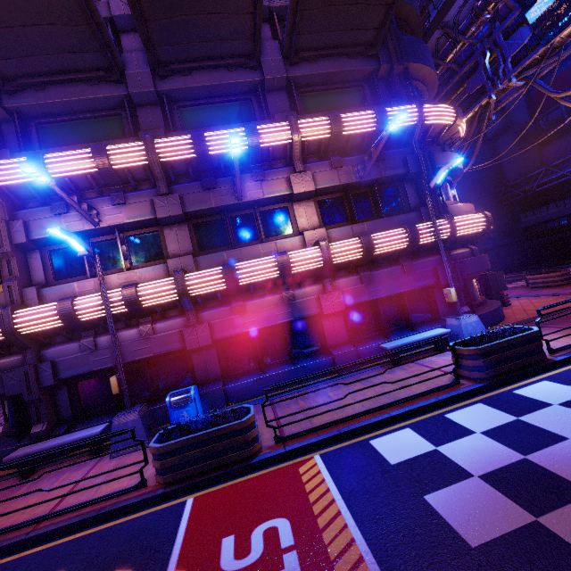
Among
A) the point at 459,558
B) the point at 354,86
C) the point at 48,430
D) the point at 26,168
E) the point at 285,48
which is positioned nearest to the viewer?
the point at 459,558

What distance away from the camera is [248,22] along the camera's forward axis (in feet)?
32.1

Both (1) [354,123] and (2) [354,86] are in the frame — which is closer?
(1) [354,123]

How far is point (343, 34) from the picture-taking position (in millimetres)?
11062

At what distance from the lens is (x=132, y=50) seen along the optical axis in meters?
10.9

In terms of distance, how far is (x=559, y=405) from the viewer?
5.66 meters

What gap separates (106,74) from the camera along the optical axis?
10.1 m

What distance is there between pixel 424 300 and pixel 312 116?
884 centimetres

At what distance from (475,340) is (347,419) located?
411 cm

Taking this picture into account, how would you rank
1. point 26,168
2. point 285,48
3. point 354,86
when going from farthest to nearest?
point 354,86, point 285,48, point 26,168

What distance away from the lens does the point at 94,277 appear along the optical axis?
9648 millimetres

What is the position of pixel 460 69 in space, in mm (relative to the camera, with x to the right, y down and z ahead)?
(9571, -11811, 15586)

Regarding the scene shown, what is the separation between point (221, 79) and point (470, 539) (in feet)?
46.1

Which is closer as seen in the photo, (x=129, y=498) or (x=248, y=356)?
(x=129, y=498)

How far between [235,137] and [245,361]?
7.56 meters

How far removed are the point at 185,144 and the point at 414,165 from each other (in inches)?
351

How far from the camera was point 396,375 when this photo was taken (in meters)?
8.98

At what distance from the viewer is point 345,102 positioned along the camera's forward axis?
40.8 feet

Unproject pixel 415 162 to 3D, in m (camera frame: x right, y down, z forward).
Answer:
(5.33, -5.04, 11.72)

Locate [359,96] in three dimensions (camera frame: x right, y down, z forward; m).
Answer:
(3.28, -8.30, 12.55)

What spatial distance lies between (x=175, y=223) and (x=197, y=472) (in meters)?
8.05

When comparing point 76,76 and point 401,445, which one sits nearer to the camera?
point 401,445

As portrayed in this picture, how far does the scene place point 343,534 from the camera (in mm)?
3912
